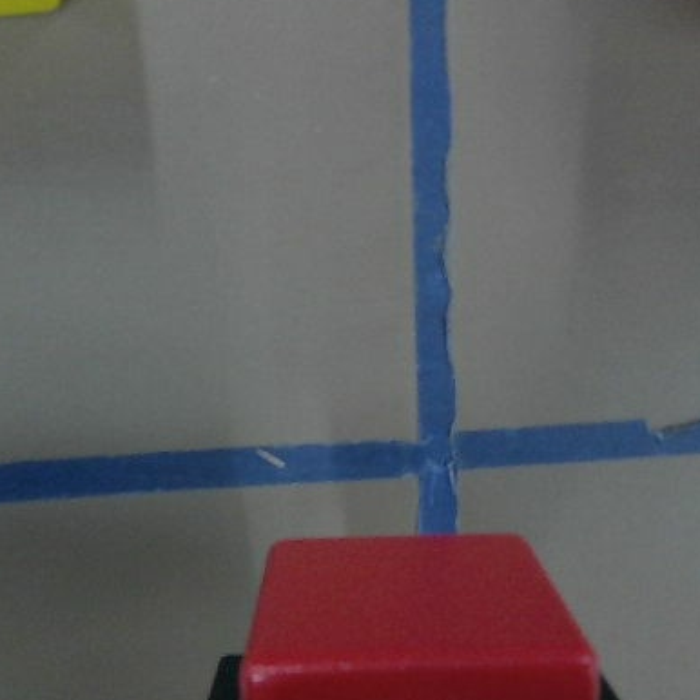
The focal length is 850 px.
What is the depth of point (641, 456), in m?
0.22
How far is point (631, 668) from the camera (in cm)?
22.8
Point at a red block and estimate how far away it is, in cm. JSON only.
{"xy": [423, 670], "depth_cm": 11.8}
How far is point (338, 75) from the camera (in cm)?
19.6
